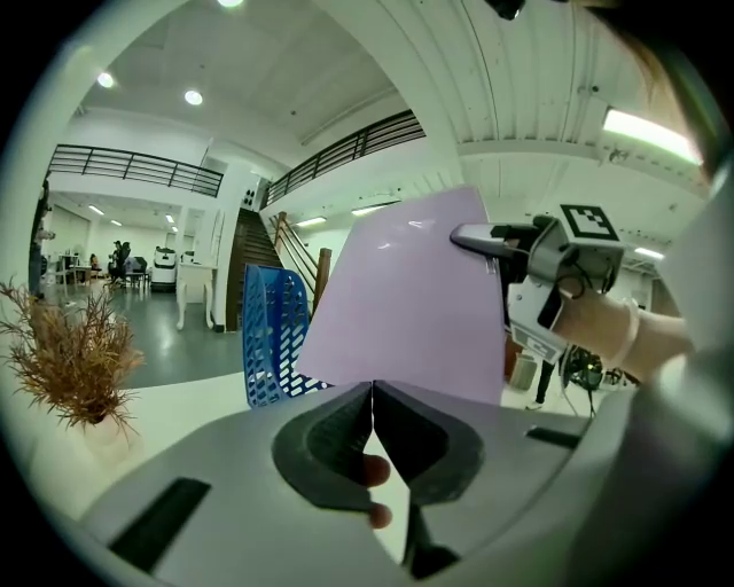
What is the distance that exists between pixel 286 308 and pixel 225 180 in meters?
4.194

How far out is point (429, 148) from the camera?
68.93 inches

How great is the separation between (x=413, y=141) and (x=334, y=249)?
306.1cm

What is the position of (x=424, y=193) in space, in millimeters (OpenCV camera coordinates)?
(1005, -1852, 2785)

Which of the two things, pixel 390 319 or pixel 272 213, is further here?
pixel 272 213

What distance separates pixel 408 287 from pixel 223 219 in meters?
2.613

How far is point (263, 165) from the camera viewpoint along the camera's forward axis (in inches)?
198.96

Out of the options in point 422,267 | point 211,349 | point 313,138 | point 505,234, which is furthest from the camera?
point 313,138

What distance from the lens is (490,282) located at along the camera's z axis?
0.533 feet

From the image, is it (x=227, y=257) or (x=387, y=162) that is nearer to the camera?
(x=227, y=257)

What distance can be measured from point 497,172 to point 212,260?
4.011 meters

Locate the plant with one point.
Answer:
[70,357]

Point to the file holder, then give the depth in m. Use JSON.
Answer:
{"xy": [272, 333], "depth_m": 0.358}

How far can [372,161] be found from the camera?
2.262 metres

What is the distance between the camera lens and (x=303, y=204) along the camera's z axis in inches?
143.54

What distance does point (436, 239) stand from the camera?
22.3 cm

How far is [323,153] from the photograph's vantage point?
3.223 m

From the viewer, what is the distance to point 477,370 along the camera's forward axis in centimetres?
13.9

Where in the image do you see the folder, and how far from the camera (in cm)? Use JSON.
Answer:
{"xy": [413, 297], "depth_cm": 19.9}

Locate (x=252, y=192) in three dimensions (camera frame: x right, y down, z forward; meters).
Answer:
(-4.944, -4.401, 5.891)
